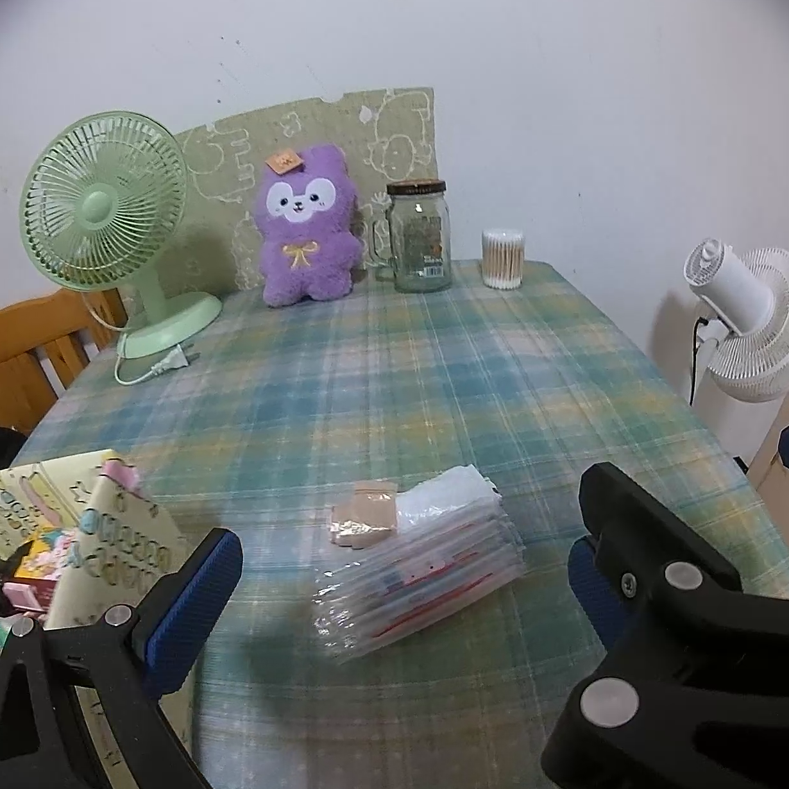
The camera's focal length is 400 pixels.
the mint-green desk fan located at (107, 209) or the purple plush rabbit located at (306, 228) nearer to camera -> The mint-green desk fan is nearer.
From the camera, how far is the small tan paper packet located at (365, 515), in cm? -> 20.7 cm.
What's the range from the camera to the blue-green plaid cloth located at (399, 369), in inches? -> About 13.7 in from the camera.
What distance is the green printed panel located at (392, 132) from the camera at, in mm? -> It's 447 mm away.
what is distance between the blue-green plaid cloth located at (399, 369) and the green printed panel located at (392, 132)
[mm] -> Somewhere around 372 mm.
